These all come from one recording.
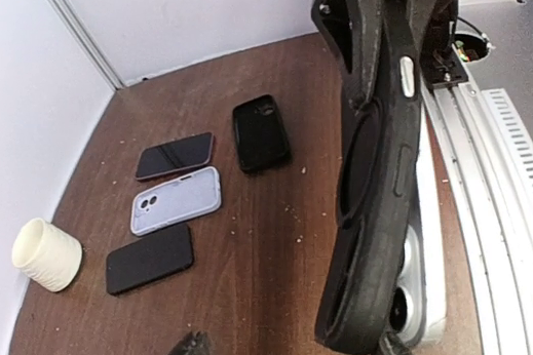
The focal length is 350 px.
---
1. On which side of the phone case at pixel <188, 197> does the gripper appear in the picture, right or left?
Right.
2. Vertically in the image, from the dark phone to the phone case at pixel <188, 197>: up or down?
Down.
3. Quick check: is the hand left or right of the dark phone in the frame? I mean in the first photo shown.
Right.
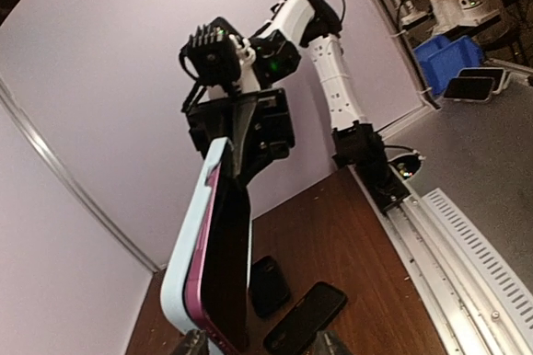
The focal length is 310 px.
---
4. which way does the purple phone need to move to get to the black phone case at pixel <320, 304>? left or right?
Right.
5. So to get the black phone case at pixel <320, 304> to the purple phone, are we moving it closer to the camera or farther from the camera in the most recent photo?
Closer.
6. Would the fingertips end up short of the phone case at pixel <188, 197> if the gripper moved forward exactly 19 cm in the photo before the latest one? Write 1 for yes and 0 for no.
1
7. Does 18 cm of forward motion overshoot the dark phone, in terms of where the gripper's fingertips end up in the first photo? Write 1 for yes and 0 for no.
0
